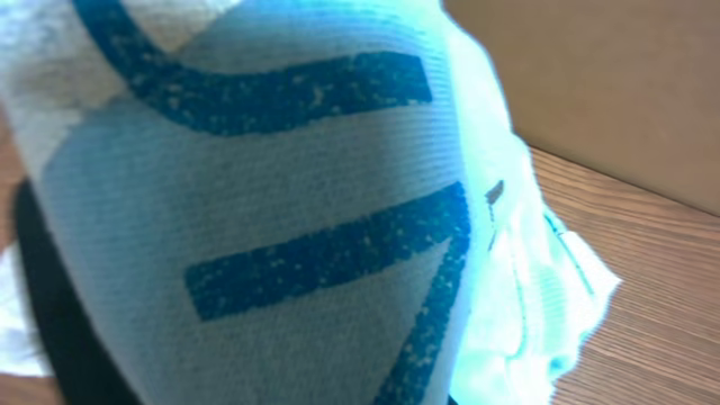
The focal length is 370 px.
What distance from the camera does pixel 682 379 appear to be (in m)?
0.309

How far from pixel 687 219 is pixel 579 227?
11.7 cm

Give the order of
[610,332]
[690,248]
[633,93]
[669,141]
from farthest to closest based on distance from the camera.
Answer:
[690,248] → [610,332] → [669,141] → [633,93]

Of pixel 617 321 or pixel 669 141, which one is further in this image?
pixel 617 321

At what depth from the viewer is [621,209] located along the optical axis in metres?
0.351

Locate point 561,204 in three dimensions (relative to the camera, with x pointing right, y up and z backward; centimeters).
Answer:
(19.1, -0.1, -34.6)

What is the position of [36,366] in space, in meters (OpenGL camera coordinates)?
(-0.204, -0.102, -0.228)

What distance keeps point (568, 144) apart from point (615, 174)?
0.063 m

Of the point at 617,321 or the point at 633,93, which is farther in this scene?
the point at 617,321

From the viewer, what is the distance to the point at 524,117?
1.054 ft

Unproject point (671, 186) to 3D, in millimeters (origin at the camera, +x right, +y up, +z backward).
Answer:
(288, 16, -336)

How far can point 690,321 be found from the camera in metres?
0.325

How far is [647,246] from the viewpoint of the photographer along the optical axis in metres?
0.343

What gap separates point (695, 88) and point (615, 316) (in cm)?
19.4

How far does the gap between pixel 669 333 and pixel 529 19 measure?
299mm

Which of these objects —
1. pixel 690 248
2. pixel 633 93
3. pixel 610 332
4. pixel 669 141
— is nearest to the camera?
pixel 633 93

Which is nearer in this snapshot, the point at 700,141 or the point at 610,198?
the point at 700,141

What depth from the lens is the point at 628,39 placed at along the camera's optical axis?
0.735 feet

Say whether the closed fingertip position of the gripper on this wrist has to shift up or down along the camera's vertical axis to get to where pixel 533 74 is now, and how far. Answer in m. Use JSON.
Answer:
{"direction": "up", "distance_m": 0.131}

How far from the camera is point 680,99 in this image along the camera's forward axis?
249 mm

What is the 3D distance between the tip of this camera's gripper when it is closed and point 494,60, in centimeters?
25.2

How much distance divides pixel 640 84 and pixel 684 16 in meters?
0.056

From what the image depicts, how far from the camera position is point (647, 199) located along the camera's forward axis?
35.7 cm

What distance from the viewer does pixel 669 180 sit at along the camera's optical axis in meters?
0.330

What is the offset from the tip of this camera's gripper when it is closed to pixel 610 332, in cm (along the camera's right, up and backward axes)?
(21.8, -7.9, -21.9)

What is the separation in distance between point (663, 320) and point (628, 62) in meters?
0.235
